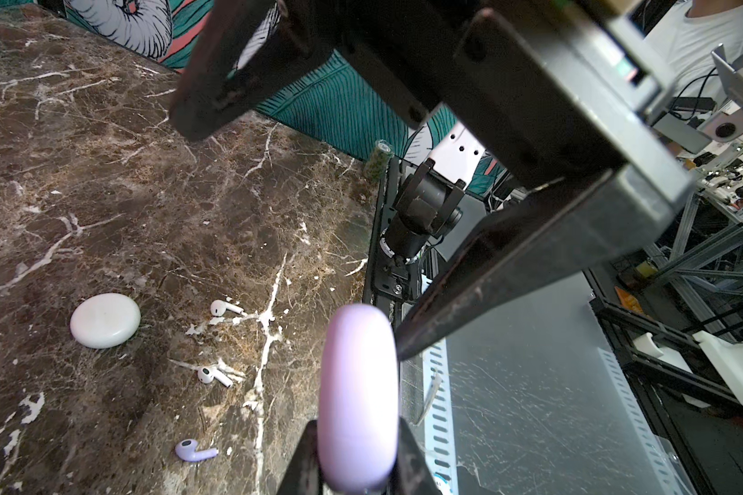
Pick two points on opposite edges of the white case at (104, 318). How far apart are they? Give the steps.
Real size ≈ 4.8 cm
Edges: (98, 295), (112, 346)
Size in pixels = √((112 - 98)² + (346 - 295)²) = 53 px
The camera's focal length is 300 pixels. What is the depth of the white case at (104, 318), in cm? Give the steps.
Distance = focal length × real size / size in pixels = 300 × 4.8 / 53 = 27.2 cm
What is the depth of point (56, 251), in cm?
31.0
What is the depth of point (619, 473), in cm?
41.3
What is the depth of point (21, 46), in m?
0.477
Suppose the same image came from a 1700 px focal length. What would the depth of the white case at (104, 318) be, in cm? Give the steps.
Distance = focal length × real size / size in pixels = 1700 × 4.8 / 53 = 154.0 cm
